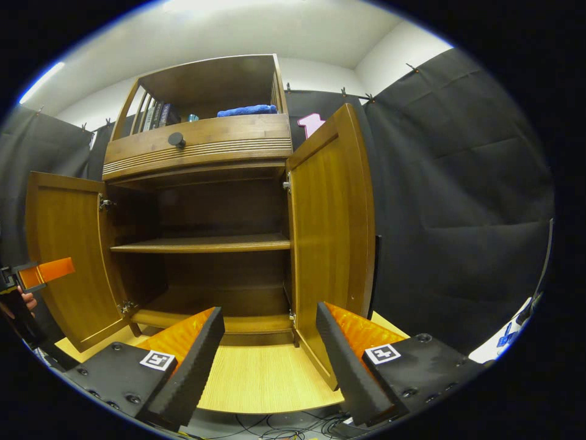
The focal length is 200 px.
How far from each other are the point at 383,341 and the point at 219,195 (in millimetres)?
807

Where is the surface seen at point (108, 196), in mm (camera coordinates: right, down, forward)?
(-557, -90, 389)

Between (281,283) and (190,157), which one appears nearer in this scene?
(190,157)

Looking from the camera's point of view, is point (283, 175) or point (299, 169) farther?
point (283, 175)

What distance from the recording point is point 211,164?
449 mm

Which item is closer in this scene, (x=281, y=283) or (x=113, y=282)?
(x=113, y=282)

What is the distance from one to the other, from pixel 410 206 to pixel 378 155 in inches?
17.05

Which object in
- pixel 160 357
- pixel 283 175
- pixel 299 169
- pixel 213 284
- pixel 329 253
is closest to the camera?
pixel 160 357

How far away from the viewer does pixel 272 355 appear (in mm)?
456

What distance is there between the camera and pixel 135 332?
0.403 meters

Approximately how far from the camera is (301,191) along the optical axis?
15.44 inches

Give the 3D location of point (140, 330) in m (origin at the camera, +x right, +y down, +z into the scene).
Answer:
(-0.539, 0.471, 0.434)

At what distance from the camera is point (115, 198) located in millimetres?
423

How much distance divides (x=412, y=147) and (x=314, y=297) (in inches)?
40.43

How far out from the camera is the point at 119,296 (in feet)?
1.254

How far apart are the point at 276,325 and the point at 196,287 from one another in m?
0.479

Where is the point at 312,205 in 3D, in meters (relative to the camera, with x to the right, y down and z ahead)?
(0.035, -0.028, 0.339)

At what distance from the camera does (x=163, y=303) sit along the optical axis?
1.848 feet

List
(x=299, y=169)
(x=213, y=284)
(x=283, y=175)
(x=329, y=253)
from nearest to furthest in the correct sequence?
(x=329, y=253), (x=299, y=169), (x=283, y=175), (x=213, y=284)

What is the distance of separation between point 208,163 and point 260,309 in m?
0.569

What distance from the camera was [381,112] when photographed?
1016 mm

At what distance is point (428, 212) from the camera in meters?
0.822

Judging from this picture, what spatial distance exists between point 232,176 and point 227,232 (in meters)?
0.302
